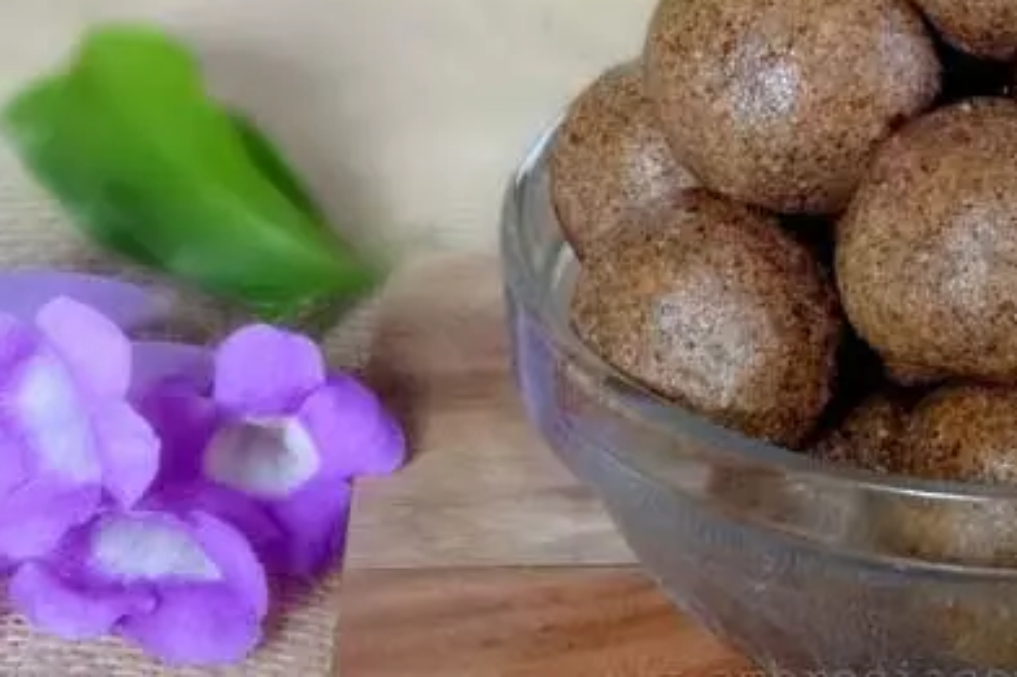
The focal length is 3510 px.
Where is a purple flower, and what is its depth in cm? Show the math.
Pixel: (273, 444)
Edge pixels: (185, 372), (346, 509)
Span in pixels = sqrt((346 - 185)^2 + (509 - 372)^2) = 211 px
Physical span: about 3.1 cm
Depth = focal length * physical span / span in pixels = 3510 * 3.1 / 211 = 51.6 cm
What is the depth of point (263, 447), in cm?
51.9
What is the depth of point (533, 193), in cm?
48.2
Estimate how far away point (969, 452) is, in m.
0.422
